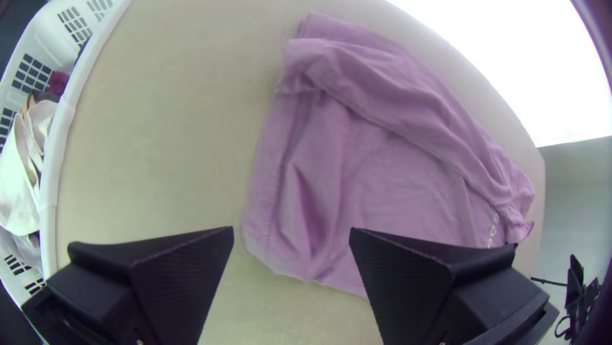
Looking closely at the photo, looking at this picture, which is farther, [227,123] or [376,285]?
[227,123]

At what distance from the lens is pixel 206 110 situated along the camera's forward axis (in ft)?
0.549

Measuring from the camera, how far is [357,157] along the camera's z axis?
0.193 m

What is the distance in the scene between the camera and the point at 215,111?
0.554 ft

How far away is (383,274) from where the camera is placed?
77 millimetres

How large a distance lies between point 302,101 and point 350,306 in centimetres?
19.9

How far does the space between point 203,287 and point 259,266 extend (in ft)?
0.322

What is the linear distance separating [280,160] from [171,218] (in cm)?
10.3

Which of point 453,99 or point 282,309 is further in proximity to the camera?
point 453,99

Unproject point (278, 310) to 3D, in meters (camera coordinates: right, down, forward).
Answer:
(-0.011, 0.120, 0.172)

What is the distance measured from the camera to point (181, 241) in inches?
2.65

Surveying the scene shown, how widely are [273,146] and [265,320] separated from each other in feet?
0.509

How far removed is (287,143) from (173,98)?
0.107 meters

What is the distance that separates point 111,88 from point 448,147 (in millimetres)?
360

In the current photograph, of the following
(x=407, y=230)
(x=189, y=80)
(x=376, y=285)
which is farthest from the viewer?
(x=407, y=230)

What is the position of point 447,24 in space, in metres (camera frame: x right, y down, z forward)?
(0.300, -0.291, 0.262)

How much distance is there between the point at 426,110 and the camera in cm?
18.8

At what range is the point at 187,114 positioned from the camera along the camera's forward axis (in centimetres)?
16.4

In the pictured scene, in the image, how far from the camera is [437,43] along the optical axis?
23.7 centimetres

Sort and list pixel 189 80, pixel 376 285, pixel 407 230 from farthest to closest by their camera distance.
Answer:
pixel 407 230
pixel 189 80
pixel 376 285

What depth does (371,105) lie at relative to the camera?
7.07 inches

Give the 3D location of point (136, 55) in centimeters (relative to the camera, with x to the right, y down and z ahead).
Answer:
(-15.2, -12.0, 15.3)

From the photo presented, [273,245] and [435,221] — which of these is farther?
[435,221]
